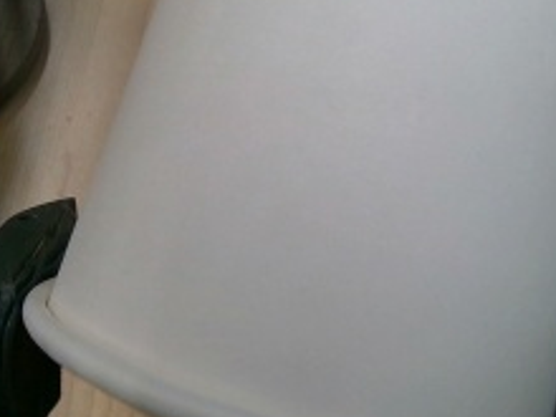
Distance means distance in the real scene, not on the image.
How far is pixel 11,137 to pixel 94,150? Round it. 3 cm
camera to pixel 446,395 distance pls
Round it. 5 cm
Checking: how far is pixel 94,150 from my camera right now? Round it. 20 cm
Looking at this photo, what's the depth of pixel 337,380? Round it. 5 cm
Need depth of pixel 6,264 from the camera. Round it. 7 cm
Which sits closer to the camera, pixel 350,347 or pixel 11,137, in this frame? pixel 350,347
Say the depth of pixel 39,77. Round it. 21 cm
